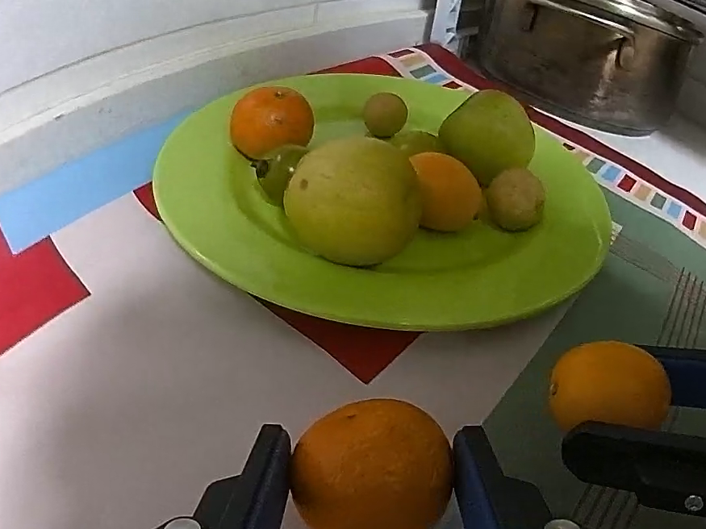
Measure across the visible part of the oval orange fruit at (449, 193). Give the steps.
True size ≈ 3.4 cm
Edge pixels: (443, 153), (455, 232)
Size in pixels = √((455 - 443)² + (232 - 153)²) = 80 px
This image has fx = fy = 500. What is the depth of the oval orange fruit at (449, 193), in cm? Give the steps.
Distance = focal length · true size / size in pixels = 500 · 3.4 / 80 = 21.2 cm
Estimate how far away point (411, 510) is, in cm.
10.3
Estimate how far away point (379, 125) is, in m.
0.27
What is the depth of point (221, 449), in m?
0.14
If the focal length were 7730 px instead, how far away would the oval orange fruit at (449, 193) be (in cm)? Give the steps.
Distance = focal length · true size / size in pixels = 7730 · 3.4 / 80 = 328.5 cm
